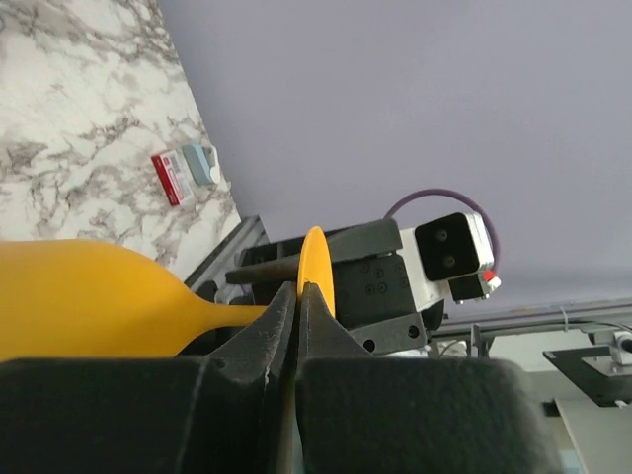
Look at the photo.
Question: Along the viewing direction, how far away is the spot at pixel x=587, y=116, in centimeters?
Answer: 54.8 cm

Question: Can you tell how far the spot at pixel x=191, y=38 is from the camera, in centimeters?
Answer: 61.2 cm

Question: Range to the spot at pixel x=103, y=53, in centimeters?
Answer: 44.6 cm

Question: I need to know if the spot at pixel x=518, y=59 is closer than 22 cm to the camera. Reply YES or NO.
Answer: NO

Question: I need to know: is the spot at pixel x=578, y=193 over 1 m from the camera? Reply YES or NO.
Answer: NO

